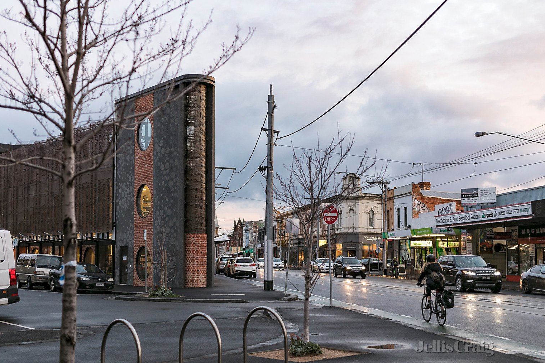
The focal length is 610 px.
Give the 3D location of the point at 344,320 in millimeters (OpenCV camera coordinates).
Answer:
(1771, 3451, 15003)

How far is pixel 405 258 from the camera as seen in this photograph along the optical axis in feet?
200

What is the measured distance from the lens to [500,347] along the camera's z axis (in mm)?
10512

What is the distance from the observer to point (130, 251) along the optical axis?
3274 cm

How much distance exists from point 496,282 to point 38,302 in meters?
19.8

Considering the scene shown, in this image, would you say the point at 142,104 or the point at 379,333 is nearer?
the point at 379,333

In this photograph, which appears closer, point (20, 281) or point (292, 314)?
point (292, 314)

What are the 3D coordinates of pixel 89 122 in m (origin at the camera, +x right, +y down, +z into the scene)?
(-2.15, -0.69, 7.10)

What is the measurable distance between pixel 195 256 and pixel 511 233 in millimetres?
22265

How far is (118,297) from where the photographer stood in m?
23.5

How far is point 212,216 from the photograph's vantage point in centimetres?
3119

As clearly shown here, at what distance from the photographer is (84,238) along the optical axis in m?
39.3

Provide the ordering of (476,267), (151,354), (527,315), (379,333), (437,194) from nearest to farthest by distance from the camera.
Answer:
(151,354)
(379,333)
(527,315)
(476,267)
(437,194)

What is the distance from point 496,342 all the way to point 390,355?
288cm

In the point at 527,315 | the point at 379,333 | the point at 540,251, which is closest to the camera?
the point at 379,333

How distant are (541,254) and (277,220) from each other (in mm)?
18371

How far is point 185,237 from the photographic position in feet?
99.4

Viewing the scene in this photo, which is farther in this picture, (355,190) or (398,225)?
(398,225)

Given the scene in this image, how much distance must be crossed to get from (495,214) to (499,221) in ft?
1.60

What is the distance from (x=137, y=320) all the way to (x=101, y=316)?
5.66 feet

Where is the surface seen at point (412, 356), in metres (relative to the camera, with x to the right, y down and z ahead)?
(2.18, 2.72, 9.41)

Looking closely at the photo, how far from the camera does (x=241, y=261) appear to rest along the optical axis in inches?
1908

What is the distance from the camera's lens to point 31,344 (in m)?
11.0
